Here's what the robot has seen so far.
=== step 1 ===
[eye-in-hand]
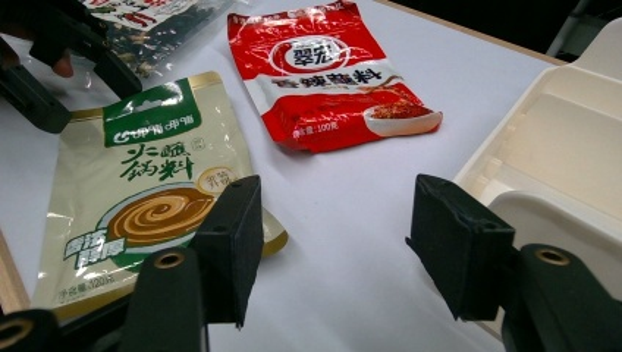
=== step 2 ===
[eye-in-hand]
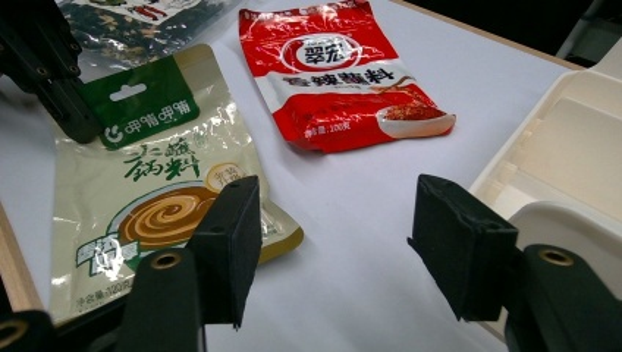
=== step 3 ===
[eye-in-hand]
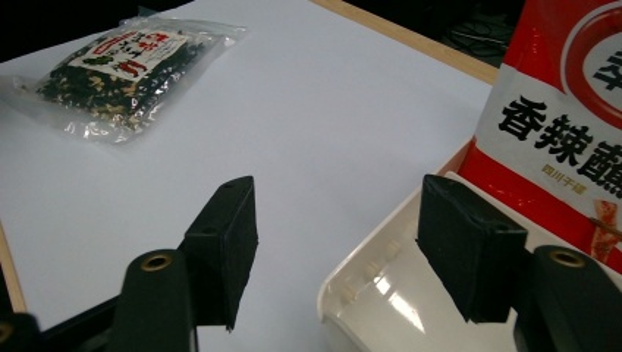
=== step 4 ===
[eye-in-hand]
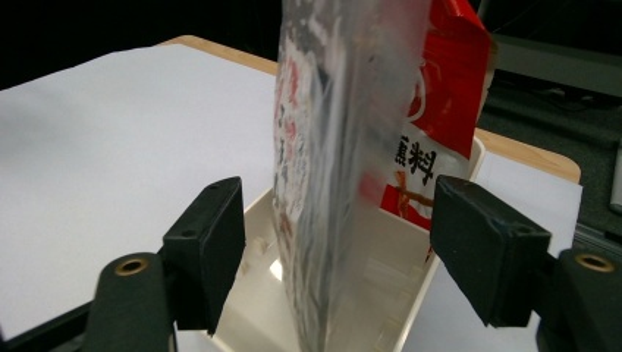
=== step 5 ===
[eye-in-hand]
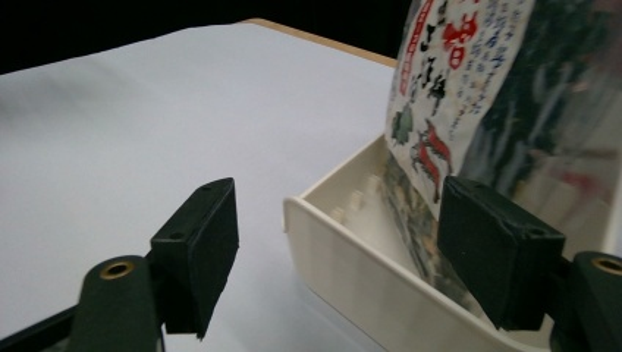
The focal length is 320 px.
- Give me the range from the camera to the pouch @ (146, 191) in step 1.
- Depth: 7.8 in.
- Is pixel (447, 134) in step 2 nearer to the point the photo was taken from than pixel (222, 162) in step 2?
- no
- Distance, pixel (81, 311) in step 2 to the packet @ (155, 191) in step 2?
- It comes to 2.8 in.
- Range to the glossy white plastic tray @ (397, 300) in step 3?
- It's 9.1 in away.
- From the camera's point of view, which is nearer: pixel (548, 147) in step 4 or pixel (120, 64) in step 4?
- Pixel (120, 64) in step 4.
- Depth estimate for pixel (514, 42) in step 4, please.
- The depth is 56.7 in.
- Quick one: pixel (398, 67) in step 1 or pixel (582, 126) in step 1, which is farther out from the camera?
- Looks like pixel (398, 67) in step 1.
